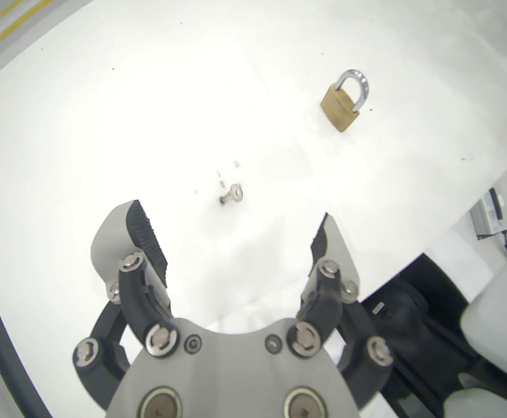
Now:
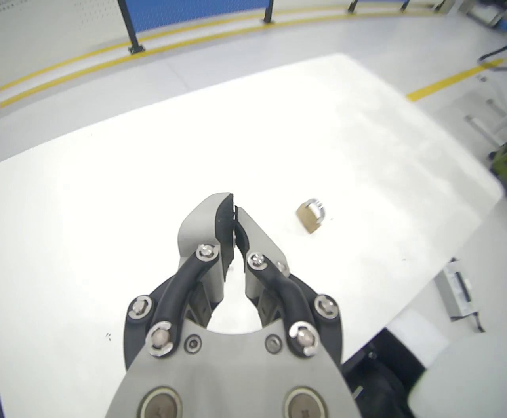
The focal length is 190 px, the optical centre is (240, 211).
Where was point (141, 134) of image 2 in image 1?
[100, 28]
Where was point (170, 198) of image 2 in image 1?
[148, 106]
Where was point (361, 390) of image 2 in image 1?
[382, 306]
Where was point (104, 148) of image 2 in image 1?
[58, 58]
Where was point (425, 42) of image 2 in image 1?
out of view
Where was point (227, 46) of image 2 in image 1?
out of view
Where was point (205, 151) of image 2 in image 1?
[185, 33]
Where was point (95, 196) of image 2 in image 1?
[59, 118]
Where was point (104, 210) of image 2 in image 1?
[72, 134]
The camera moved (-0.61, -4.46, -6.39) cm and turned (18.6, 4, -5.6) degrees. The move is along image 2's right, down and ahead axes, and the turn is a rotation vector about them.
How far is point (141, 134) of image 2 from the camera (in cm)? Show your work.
Match in image 1: (100, 28)
Lens distortion: too large to triangulate
Depth by eye ≈ 38.3 cm
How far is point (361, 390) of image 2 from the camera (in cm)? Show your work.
Match in image 1: (382, 306)
Lens distortion: too large to triangulate
Depth by eye ≈ 47.8 cm
